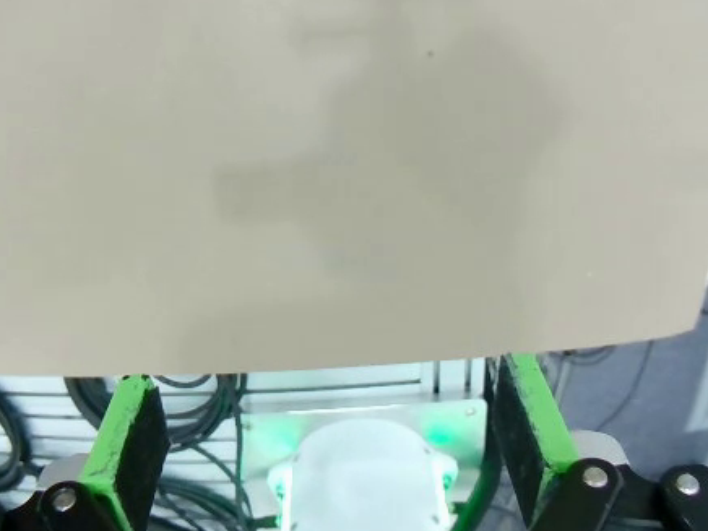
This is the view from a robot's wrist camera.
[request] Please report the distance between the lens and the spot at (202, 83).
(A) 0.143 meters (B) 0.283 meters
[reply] B
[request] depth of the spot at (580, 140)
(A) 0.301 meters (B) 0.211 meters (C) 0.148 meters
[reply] A
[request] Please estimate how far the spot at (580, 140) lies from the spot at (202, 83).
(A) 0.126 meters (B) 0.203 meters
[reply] B
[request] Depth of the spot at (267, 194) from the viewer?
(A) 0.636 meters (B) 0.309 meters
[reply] B
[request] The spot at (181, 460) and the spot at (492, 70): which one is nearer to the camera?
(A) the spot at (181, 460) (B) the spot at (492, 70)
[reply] B
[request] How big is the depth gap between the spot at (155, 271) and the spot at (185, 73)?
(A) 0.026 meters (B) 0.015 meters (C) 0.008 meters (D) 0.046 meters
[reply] D
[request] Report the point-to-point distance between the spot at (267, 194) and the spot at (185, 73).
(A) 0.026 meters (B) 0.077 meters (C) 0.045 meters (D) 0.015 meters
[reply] B
